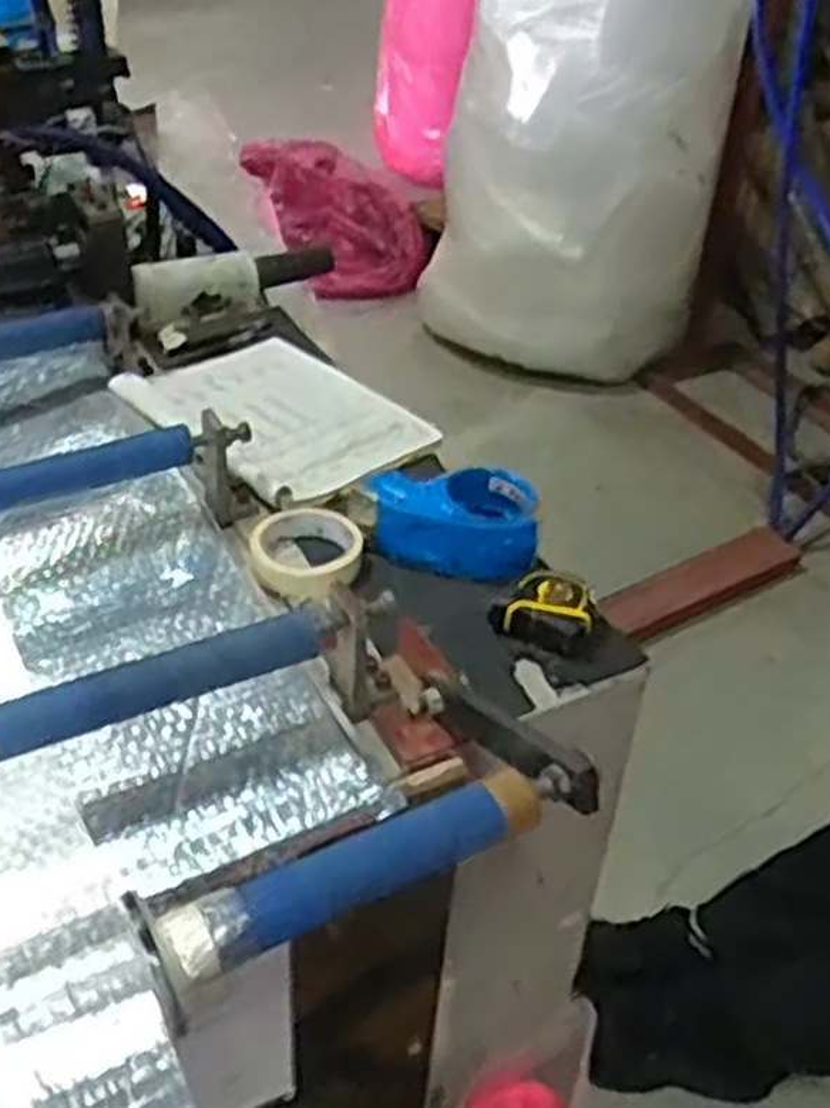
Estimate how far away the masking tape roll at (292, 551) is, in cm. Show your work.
Endpoints: (245, 556), (362, 556)
Physical size: about 9.9 cm
Size in pixels = 362 - 245 = 117 px
Focal length: about 1100 px
Distance from the camera = focal length * physical size / size in pixels = 1100 * 9.9 / 117 = 93.1 cm
